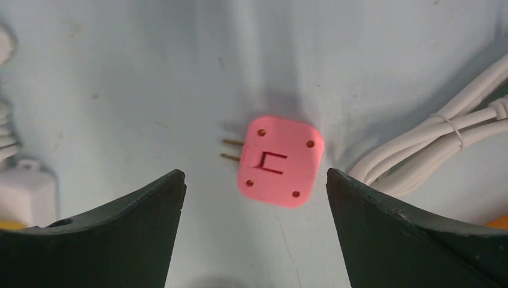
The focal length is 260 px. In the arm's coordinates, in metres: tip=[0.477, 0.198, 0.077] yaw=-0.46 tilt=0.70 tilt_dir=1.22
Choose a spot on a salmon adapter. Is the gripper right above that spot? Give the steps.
Salmon adapter: at (279, 160)
Where the gripper would land: (260, 157)
Error right in the image ~ 0.013 m
Error up in the image ~ -0.002 m
Image right, in the arm's axes = (cos(yaw), sin(yaw)) = (cos(-0.46), sin(-0.46)) = (0.896, -0.444)
Image up, in the arm's axes = (-sin(yaw), cos(yaw)) = (0.444, 0.896)
Move = error right * image right + error up * image up = 0.013 * (0.896, -0.444) + (-0.002) * (0.444, 0.896) = (0.011, -0.008) m
New position = tip + move = (0.477, 0.198) + (0.011, -0.008) = (0.488, 0.190) m
Length of the move = sqrt(0.011**2 + (-0.008)**2) = 0.014 m
Lined up (within 0.02 m)? 0.014 < 0.02, so yes
